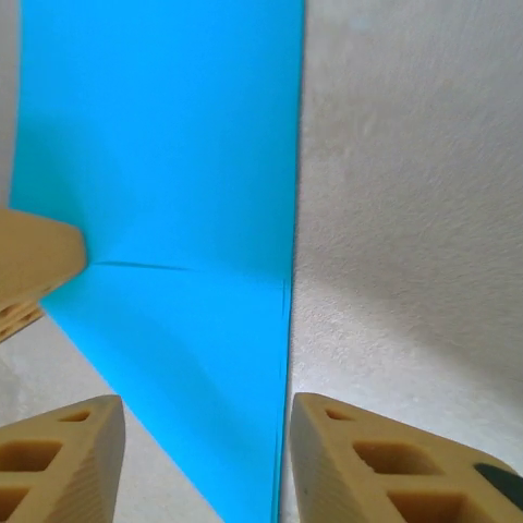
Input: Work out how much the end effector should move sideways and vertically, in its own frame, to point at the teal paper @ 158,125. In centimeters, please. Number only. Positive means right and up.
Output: -1.8, 4.7
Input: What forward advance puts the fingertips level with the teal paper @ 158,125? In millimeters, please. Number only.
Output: 84
